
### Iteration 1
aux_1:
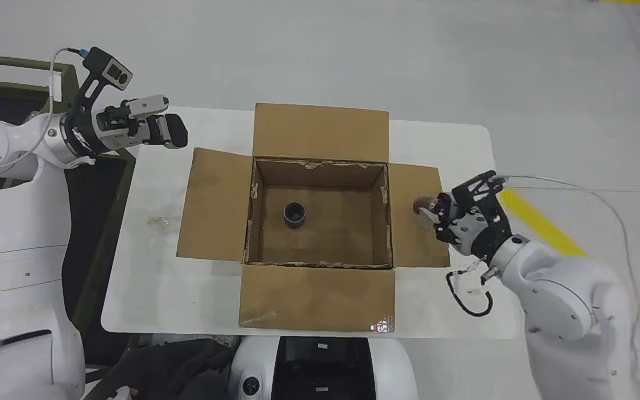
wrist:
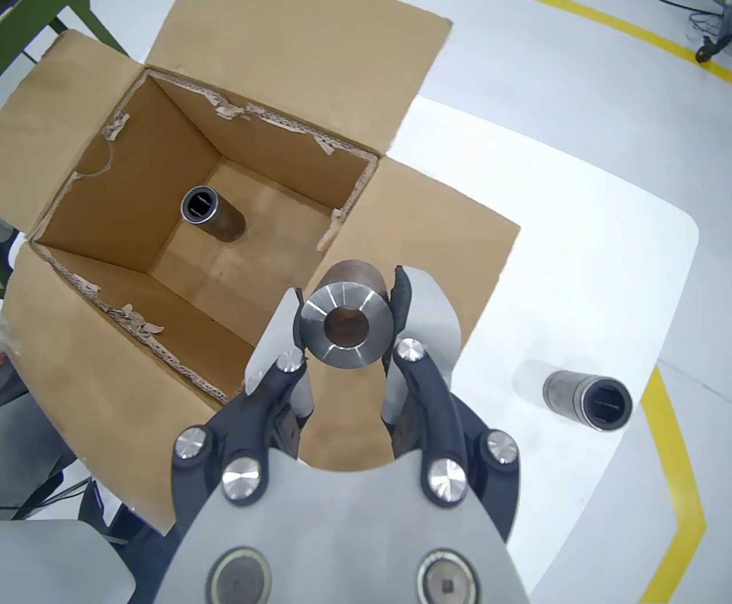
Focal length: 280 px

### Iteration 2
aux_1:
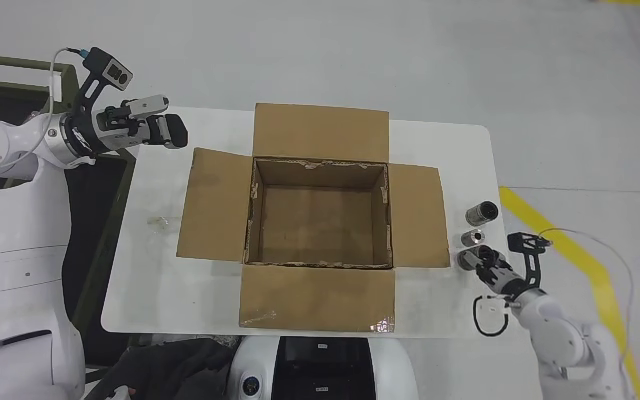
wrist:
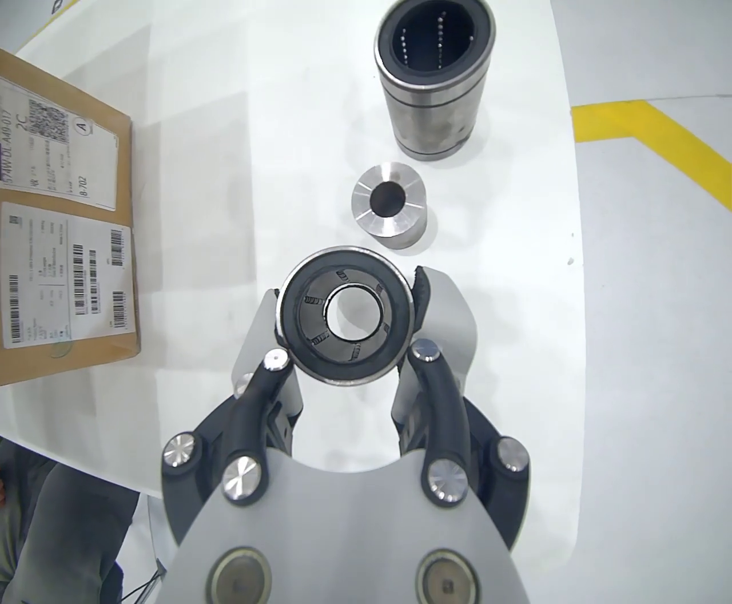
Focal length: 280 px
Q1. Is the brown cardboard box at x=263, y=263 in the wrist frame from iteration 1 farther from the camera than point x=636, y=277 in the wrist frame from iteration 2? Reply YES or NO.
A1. NO

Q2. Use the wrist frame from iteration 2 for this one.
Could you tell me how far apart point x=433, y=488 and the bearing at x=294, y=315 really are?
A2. 2.7 inches

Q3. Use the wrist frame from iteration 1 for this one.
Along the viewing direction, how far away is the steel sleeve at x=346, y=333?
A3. 4.0 inches

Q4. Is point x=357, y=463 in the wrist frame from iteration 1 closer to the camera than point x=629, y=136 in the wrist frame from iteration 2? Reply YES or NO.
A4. YES

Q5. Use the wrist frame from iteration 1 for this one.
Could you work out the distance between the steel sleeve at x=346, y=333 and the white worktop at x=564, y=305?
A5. 13.4 inches

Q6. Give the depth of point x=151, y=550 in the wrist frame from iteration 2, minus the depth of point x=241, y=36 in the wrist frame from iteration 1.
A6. 14.3 inches

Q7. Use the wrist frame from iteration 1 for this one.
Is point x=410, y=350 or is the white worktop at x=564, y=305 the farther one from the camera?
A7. the white worktop at x=564, y=305

